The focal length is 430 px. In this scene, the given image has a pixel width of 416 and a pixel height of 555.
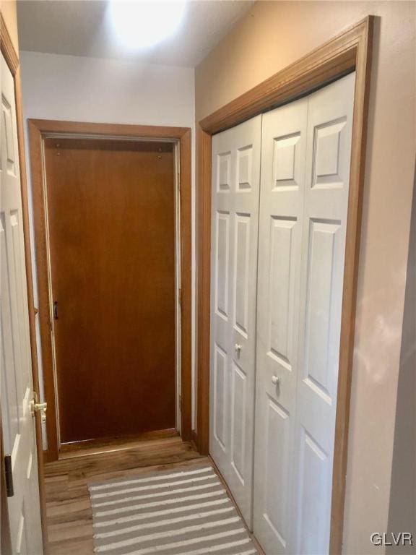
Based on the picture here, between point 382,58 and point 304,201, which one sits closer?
point 382,58

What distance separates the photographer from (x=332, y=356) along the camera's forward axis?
1.33 meters

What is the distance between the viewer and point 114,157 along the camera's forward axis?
99.2 inches

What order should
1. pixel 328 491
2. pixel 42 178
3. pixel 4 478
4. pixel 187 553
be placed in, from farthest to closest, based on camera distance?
pixel 42 178 → pixel 187 553 → pixel 328 491 → pixel 4 478

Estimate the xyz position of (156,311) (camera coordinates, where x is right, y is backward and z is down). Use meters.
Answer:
(-0.33, -2.75, 0.22)

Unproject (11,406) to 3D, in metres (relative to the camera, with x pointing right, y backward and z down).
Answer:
(-0.51, -1.10, 0.33)

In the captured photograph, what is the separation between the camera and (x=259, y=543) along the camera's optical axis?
195 centimetres

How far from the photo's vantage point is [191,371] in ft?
8.96

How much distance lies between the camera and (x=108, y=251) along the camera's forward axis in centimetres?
259

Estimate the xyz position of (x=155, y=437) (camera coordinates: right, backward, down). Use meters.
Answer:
(-0.35, -2.85, 1.07)

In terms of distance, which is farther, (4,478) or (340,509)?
(340,509)

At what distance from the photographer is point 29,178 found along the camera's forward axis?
2271mm

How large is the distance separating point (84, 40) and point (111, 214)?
914 millimetres

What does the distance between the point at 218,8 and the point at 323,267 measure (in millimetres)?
1138

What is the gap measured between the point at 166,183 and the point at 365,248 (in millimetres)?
1733

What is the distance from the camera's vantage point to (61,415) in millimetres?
2705

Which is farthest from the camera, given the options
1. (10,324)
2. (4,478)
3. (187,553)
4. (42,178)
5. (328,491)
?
(42,178)

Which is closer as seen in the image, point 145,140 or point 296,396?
point 296,396

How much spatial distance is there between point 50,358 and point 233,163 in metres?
1.52

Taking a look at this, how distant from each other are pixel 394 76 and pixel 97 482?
241cm

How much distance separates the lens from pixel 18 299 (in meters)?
1.31

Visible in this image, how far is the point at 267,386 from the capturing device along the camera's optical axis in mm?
1797

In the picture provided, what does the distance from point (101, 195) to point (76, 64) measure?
70 centimetres
